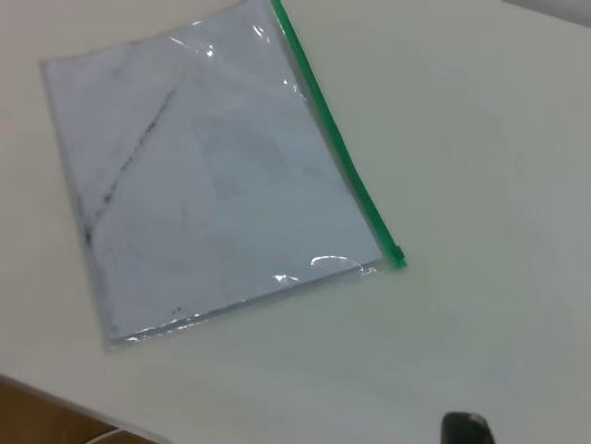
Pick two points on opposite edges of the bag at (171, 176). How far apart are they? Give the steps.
Real span ≈ 22.1 cm
Opposite edges: (75, 207), (320, 130)
Span in pixels = sqrt((320 - 75)^2 + (207 - 130)^2) = 257 px
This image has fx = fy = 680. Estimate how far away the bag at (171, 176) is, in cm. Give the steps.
Distance from the camera = focal length * real span / span in pixels = 680 * 22.1 / 257 = 58.5 cm
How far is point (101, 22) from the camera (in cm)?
67.7
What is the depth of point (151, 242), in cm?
54.6
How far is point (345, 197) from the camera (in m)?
0.585
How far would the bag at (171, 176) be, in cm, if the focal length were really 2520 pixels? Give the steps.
Distance from the camera = focal length * real span / span in pixels = 2520 * 22.1 / 257 = 216.7 cm
